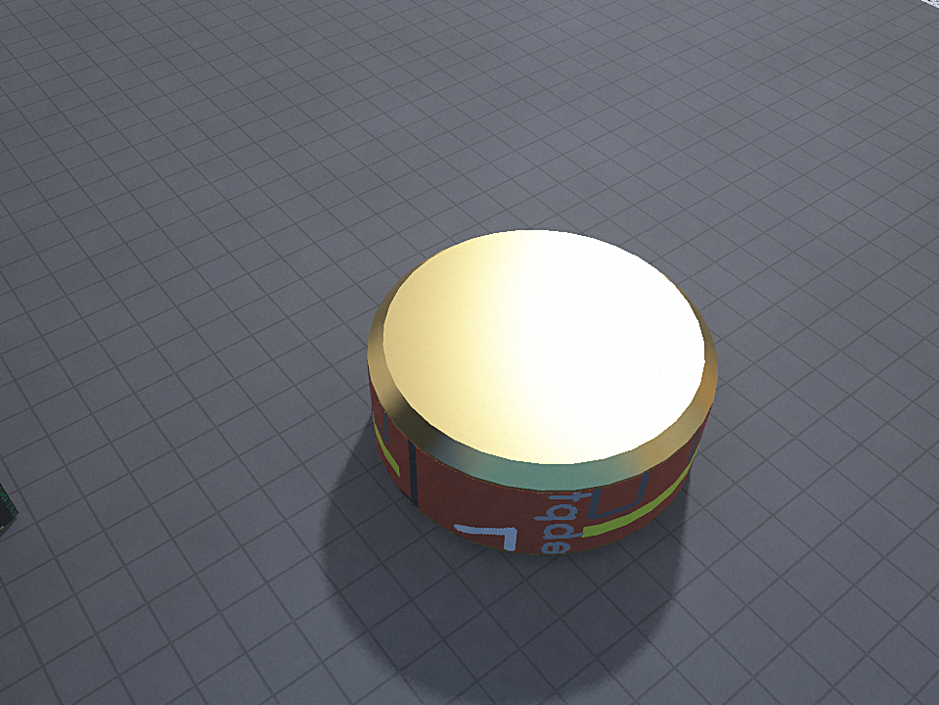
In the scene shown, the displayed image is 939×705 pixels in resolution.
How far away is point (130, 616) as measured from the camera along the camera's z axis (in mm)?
206

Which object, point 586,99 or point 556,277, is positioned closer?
point 556,277

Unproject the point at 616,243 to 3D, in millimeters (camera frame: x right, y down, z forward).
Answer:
(48, -35, 297)

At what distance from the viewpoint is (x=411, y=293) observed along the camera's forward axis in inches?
9.00

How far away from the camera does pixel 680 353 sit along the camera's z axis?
0.710 ft

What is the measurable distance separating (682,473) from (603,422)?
29 mm

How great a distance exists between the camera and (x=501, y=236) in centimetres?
24.4

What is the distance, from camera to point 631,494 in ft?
0.665

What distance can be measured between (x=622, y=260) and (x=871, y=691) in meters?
0.115

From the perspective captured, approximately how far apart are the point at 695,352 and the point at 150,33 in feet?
0.930

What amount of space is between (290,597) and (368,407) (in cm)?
5.8

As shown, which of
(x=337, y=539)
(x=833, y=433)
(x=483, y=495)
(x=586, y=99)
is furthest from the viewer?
(x=586, y=99)

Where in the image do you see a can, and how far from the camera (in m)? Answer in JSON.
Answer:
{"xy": [539, 391], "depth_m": 0.208}

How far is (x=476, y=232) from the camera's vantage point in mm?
299

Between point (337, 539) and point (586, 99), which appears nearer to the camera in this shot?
point (337, 539)

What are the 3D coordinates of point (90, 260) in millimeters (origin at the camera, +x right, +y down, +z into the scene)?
(-119, -29, 287)

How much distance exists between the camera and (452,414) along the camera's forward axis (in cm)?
20.3

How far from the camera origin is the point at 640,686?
0.648 ft
